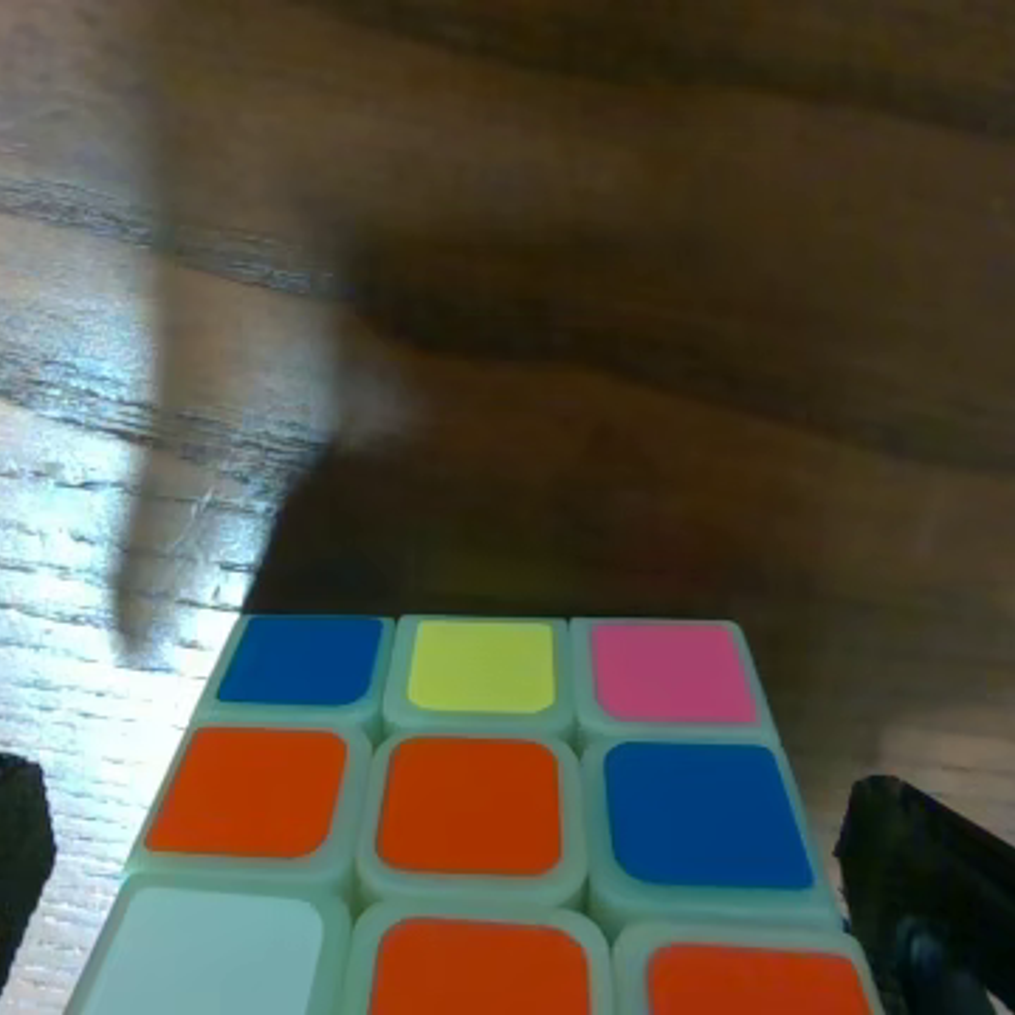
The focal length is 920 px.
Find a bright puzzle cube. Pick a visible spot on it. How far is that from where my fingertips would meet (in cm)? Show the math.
Where the fingertips would meet: pixel (435, 839), depth ≈ 9.5 cm
Bright puzzle cube: pixel (497, 776), depth ≈ 7.8 cm
Forward = object depth - fingertip depth = 7.8 - 9.5 = -1.7 cm
Right of the fingertips ≈ 0.5 cm
Down from the fingertips ≈ -1.1 cm
Straight-line distance = sqrt(forward^2 + right^2 + down^2) = sqrt((-1.7)^2 + 0.5^2 + (-1.1)^2) = 2.1 cm
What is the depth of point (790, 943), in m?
0.065
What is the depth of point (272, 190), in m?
0.083
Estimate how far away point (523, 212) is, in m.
0.082
